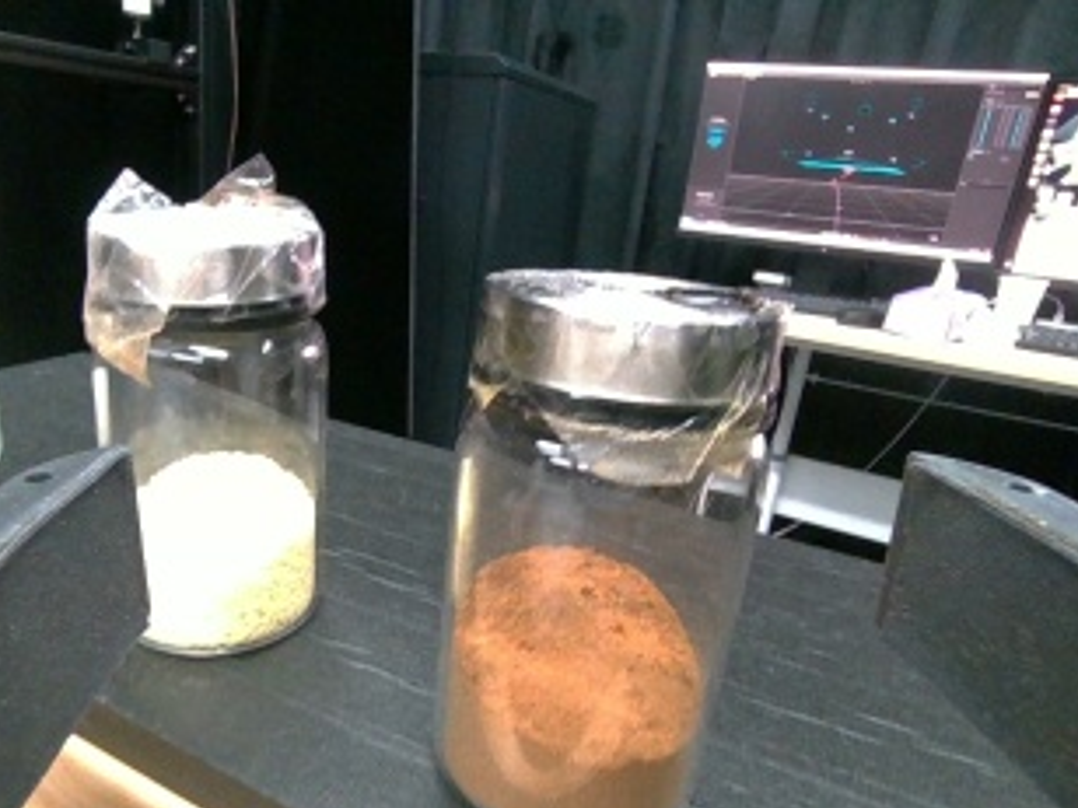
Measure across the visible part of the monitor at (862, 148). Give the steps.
Actual size ≈ 34.7 cm
Opposite edges: (854, 249), (870, 68)
Apparent size = √((870 − 854)² + (249 − 68)²) = 182 px
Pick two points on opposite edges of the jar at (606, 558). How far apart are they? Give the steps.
Actual size ≈ 5.2 cm
Opposite edges: (454, 538), (742, 576)
Apparent size = √((742 − 454)² + (576 − 538)²) = 290 px
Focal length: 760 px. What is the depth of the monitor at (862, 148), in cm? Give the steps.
Distance from the camera = focal length × actual size / apparent size = 760 × 34.7 / 182 = 144.9 cm
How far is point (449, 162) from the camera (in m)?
1.506
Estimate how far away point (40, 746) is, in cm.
7.0
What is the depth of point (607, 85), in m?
1.964
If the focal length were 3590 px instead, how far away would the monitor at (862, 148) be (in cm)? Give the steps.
Distance from the camera = focal length × actual size / apparent size = 3590 × 34.7 / 182 = 684.5 cm
